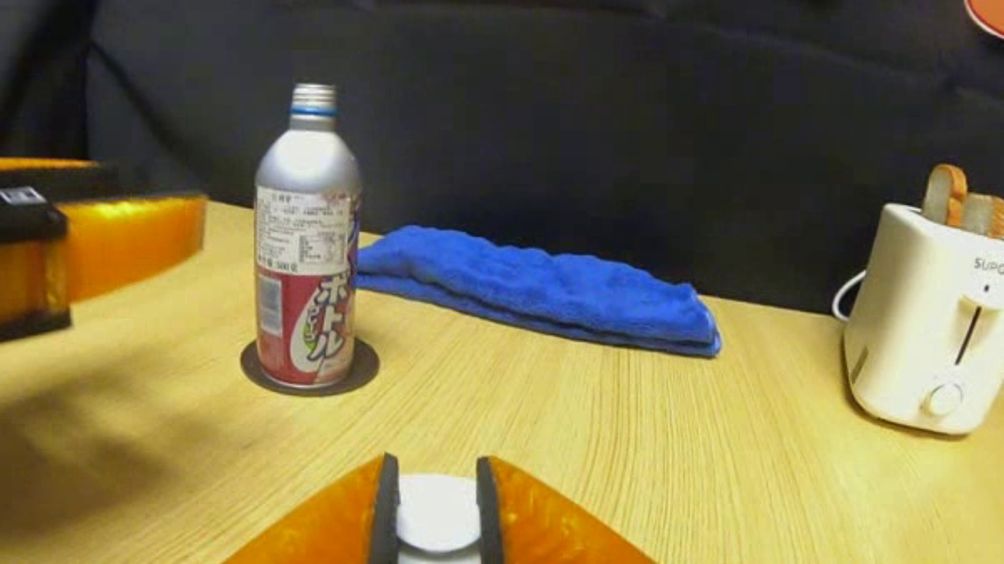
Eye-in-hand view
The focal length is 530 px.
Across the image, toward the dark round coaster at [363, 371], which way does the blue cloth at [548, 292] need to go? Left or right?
Left.
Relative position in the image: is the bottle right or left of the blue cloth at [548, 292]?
Left.
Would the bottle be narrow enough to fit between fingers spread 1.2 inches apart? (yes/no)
No.
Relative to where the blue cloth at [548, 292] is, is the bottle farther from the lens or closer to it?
Closer.
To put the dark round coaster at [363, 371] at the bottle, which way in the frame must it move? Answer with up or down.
Up.
